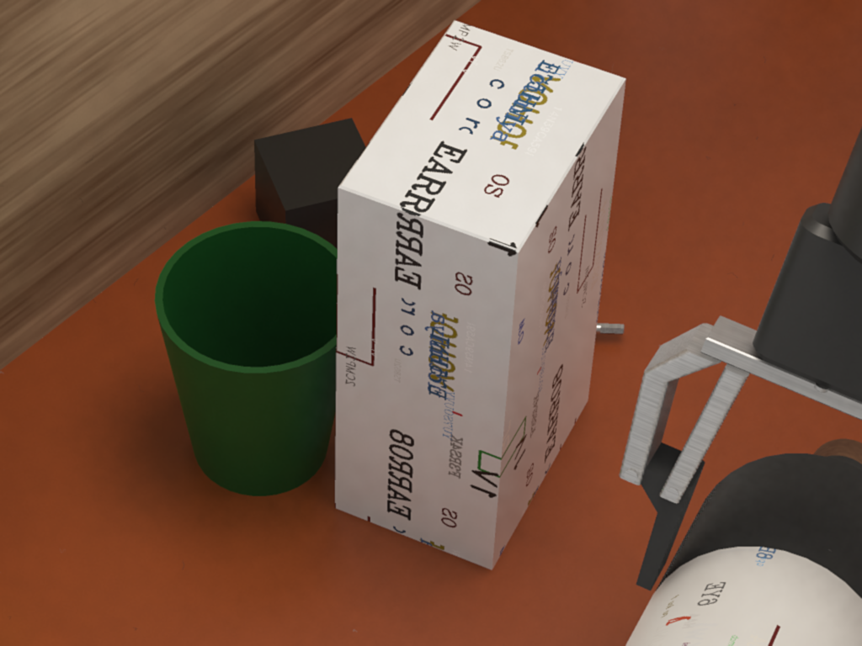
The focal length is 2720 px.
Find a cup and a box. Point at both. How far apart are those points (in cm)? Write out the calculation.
Cup: pixel (253, 322), depth ≈ 108.5 cm
Box: pixel (471, 288), depth ≈ 94.5 cm
Difference in the image plane ≈ 8.6 cm
Depth difference = 108.5 − 94.5 = 14.0 cm
Distance = √(difference in the image plane² + depth difference²) = √(8.6² + 14.0²) = 16.4 cm
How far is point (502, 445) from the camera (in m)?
0.999
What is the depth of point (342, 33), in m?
1.192
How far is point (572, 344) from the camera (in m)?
1.050
